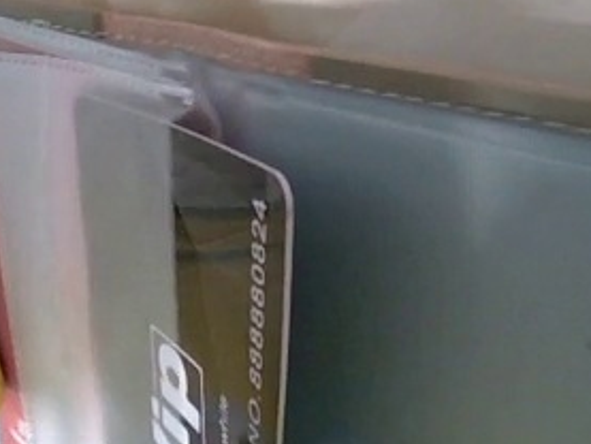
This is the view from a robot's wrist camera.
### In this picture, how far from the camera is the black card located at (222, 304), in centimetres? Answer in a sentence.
The range from the camera to the black card located at (222, 304) is 9.9 cm.

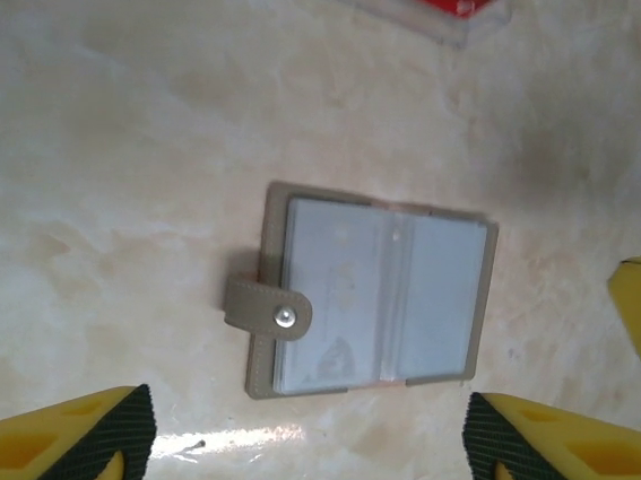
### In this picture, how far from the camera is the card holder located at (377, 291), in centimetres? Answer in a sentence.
The range from the camera to the card holder located at (377, 291) is 24.0 cm.

